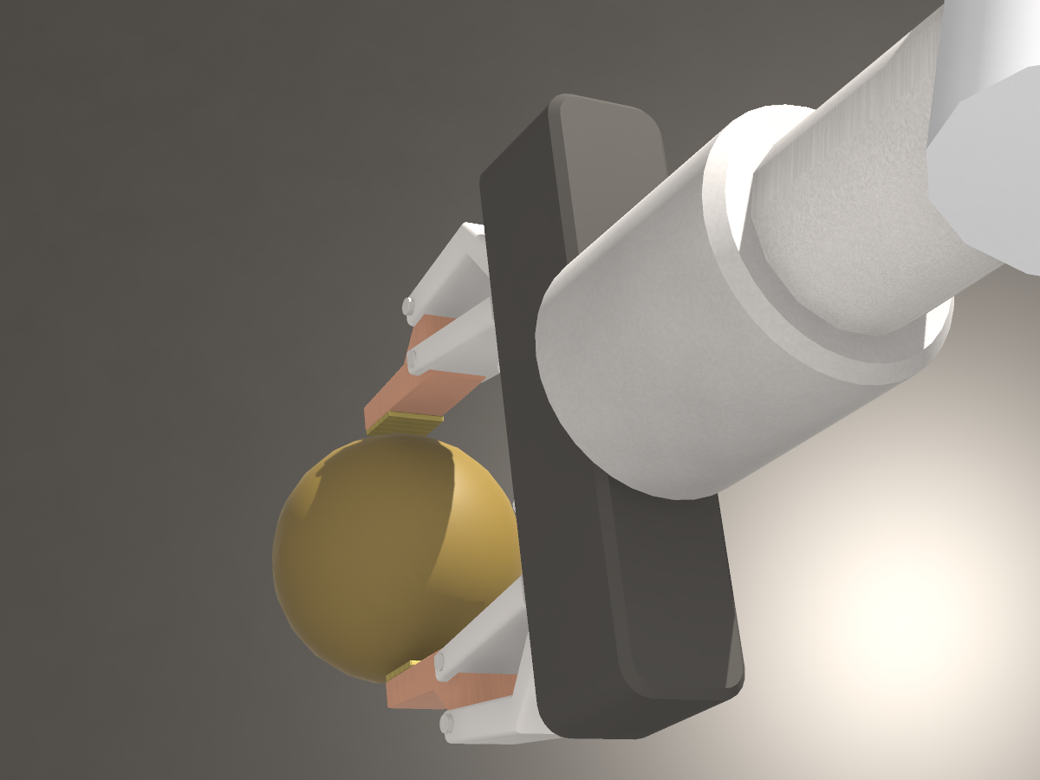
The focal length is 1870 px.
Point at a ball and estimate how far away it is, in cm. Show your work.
Position in the image: (392, 551)
Edge pixels: (295, 632), (478, 464)
Apparent size = √((478 - 295)² + (632 - 464)²) = 248 px
Actual size ≈ 6.4 cm
Distance from the camera = focal length × actual size / apparent size = 1870 × 6.4 / 248 = 48.3 cm
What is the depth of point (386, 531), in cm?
46.7
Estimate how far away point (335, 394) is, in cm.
176.6
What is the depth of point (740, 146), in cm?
34.4
